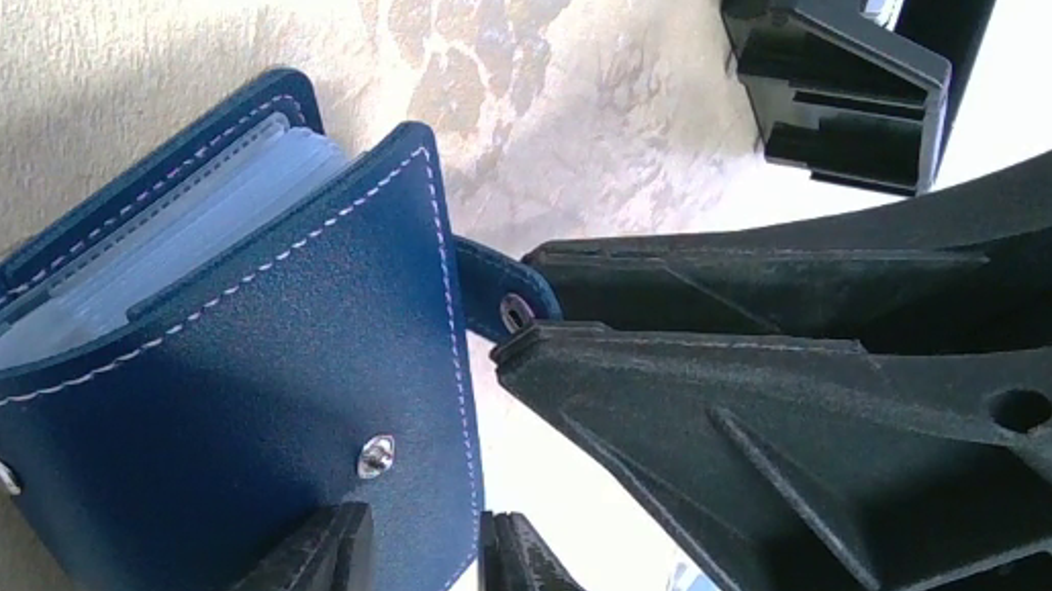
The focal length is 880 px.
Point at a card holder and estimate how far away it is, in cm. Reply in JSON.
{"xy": [264, 401], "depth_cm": 12.3}
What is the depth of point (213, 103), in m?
0.130
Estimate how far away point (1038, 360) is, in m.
0.136
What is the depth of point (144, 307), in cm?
10.6
